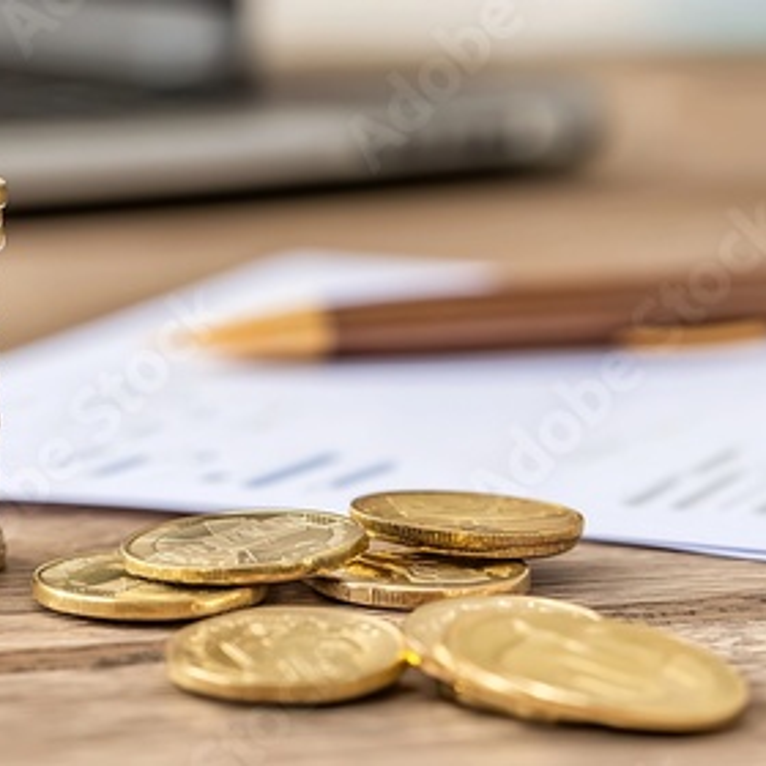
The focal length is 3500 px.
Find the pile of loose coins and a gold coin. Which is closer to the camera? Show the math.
Pile of loose coins: at (395, 575), depth ≈ 33.9 cm
Gold coin: at (592, 671), depth ≈ 30.3 cm
Depths: 30.3 < 33.9
Closer to the camera: gold coin
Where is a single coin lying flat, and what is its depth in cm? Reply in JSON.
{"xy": [244, 548], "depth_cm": 33.6}
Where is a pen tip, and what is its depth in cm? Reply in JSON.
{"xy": [274, 337], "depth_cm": 46.5}
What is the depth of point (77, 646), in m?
0.324
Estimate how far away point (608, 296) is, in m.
0.483
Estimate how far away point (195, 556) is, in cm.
33.4
